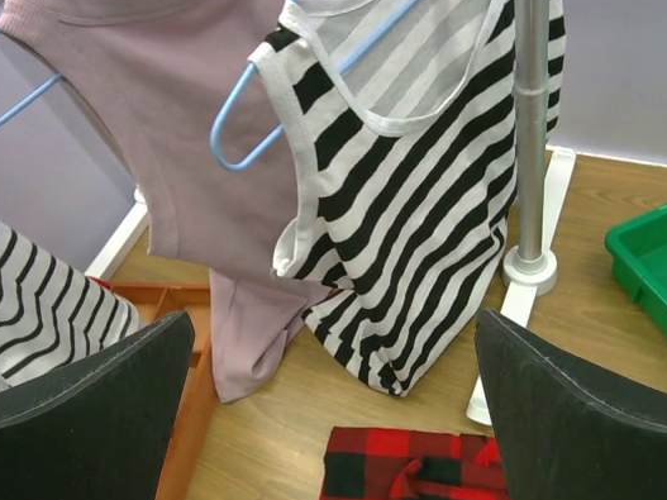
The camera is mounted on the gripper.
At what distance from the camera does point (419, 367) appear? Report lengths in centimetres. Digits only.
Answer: 48.4
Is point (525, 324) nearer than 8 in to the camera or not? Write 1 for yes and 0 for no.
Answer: 0
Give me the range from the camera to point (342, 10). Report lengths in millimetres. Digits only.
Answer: 271
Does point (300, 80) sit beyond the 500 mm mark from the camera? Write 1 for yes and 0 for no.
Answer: 0
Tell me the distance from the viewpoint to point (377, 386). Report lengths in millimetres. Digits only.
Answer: 511
